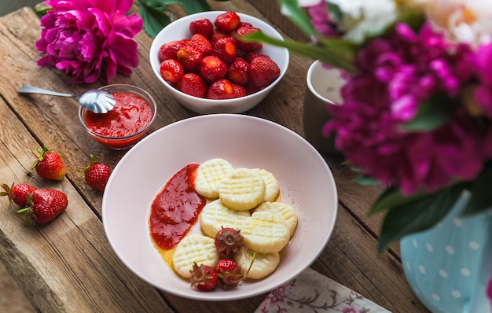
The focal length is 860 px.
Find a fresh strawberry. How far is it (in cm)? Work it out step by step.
Location: (44, 205)
Endpoints: (18, 213), (66, 196)
Size in the image = √((66 − 18)² + (213 − 196)²) = 51 px
True size ≈ 5.0 cm
Distance from the camera = focal length × true size / size in the image = 860 × 5.0 / 51 = 84.3 cm
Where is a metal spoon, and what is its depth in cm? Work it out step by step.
Location: (83, 98)
Endpoints: (19, 89), (115, 103)
Size in the image = √((115 − 19)² + (103 − 89)²) = 97 px
True size ≈ 10.4 cm
Distance from the camera = focal length × true size / size in the image = 860 × 10.4 / 97 = 92.2 cm
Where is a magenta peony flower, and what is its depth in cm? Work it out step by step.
Location: (399, 103)
Endpoints: (396, 27), (418, 189)
Size in the image = √((418 − 396)² + (189 − 27)²) = 163 px
True size ≈ 11.0 cm
Distance from the camera = focal length × true size / size in the image = 860 × 11.0 / 163 = 58.0 cm
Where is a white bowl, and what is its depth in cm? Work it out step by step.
Location: (239, 152)
Endpoints: (102, 204), (333, 182)
Size in the image = √((333 − 102)² + (204 − 182)²) = 232 px
True size ≈ 23.0 cm
Distance from the camera = focal length × true size / size in the image = 860 × 23.0 / 232 = 85.3 cm
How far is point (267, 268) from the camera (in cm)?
78.5
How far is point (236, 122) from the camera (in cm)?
88.4
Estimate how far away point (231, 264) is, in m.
0.783
